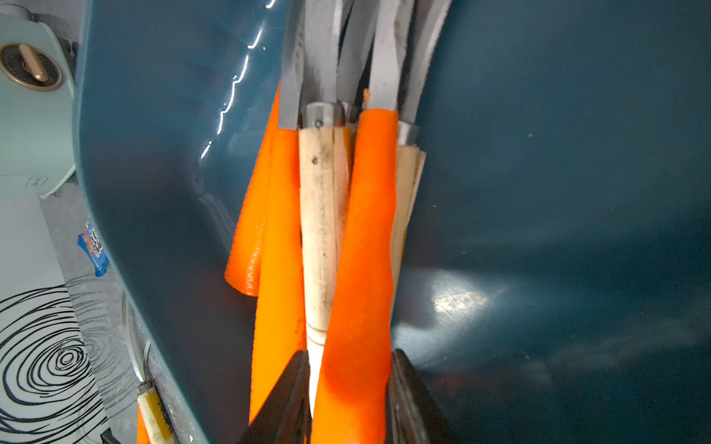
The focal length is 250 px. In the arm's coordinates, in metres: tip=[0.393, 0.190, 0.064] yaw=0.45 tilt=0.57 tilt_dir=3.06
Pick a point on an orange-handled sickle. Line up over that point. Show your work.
Orange-handled sickle: pixel (349, 415)
Where the gripper would land: (350, 363)
Gap right in the image ~ 0.007 m
Gap up in the image ~ -0.006 m
Image right, in the arm's axes = (cos(yaw), sin(yaw)) = (cos(0.45), sin(0.45)) = (0.900, 0.435)
Image up, in the arm's axes = (-sin(yaw), cos(yaw)) = (-0.435, 0.900)
Move = gap right * image right + gap up * image up = 0.007 * (0.900, 0.435) + (-0.006) * (-0.435, 0.900) = (0.009, -0.002) m
Target = tip + move = (0.393, 0.190) + (0.009, -0.002) = (0.402, 0.188) m
Distance to move = sqrt(0.009**2 + (-0.002)**2) = 0.009 m
Already lined up (within 0.02 m)? 0.009 < 0.02, so yes
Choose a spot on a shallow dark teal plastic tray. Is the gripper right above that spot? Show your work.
Shallow dark teal plastic tray: pixel (551, 327)
Where the gripper would land: (350, 363)
Gap right in the image ~ 0.068 m
Gap up in the image ~ 0.009 m
Image right, in the arm's axes = (cos(yaw), sin(yaw)) = (cos(0.45), sin(0.45)) = (0.900, 0.435)
Image up, in the arm's axes = (-sin(yaw), cos(yaw)) = (-0.435, 0.900)
Move = gap right * image right + gap up * image up = 0.068 * (0.900, 0.435) + 0.009 * (-0.435, 0.900) = (0.057, 0.038) m
Target = tip + move = (0.393, 0.190) + (0.057, 0.038) = (0.450, 0.228) m
Distance to move = sqrt(0.057**2 + 0.038**2) = 0.069 m
Lined up (within 0.02 m)? 0.069 >= 0.02, so no
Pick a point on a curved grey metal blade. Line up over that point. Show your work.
Curved grey metal blade: pixel (391, 51)
Where the gripper would land: (350, 363)
Gap right in the image ~ 0.005 m
Gap up in the image ~ 0.107 m
Image right, in the arm's axes = (cos(yaw), sin(yaw)) = (cos(0.45), sin(0.45)) = (0.900, 0.435)
Image up, in the arm's axes = (-sin(yaw), cos(yaw)) = (-0.435, 0.900)
Move = gap right * image right + gap up * image up = 0.005 * (0.900, 0.435) + 0.107 * (-0.435, 0.900) = (-0.042, 0.098) m
Target = tip + move = (0.393, 0.190) + (-0.042, 0.098) = (0.351, 0.288) m
Distance to move = sqrt((-0.042)**2 + 0.098**2) = 0.107 m
Already lined up (within 0.02 m)? 0.107 >= 0.02, so no
